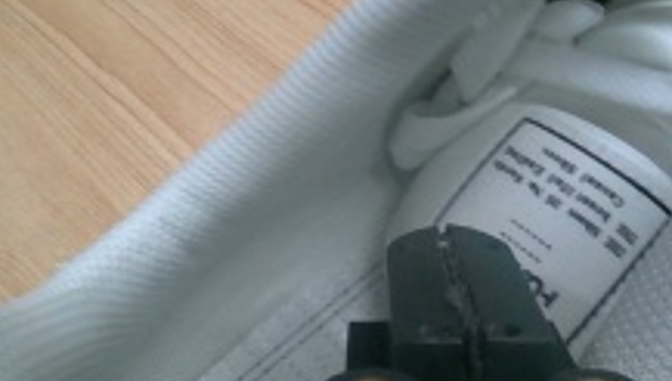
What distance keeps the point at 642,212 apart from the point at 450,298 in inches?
1.63

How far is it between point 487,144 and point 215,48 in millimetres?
132

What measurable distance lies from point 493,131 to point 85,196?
129 millimetres

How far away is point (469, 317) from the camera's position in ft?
0.277

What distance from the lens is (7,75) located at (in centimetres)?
23.8

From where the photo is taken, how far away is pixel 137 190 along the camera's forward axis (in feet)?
0.673

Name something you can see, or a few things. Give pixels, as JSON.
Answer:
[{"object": "printed label", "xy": [574, 205]}]

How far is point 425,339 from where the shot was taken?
78 millimetres

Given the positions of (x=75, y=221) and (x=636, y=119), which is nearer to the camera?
(x=636, y=119)

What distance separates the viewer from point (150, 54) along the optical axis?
0.781ft

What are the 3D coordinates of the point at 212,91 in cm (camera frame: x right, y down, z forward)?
(-4.0, -3.2, 22.6)

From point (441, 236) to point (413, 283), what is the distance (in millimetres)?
28

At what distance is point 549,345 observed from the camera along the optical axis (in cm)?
7.7

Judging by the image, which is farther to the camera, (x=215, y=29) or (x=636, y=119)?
(x=215, y=29)

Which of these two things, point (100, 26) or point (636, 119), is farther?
point (100, 26)

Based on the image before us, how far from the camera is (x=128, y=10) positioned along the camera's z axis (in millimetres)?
251

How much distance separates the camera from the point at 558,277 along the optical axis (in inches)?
4.32

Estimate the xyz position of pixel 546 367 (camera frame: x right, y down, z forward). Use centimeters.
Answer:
(2.5, 2.1, 7.6)
